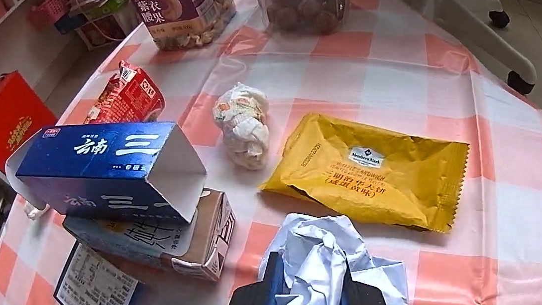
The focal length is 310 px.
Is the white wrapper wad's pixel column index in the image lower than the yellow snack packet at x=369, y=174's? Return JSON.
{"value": "yes"}
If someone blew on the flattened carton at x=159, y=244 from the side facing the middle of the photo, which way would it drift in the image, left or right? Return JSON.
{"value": "left"}
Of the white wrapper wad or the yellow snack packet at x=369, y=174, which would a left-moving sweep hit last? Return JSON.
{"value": "the white wrapper wad"}
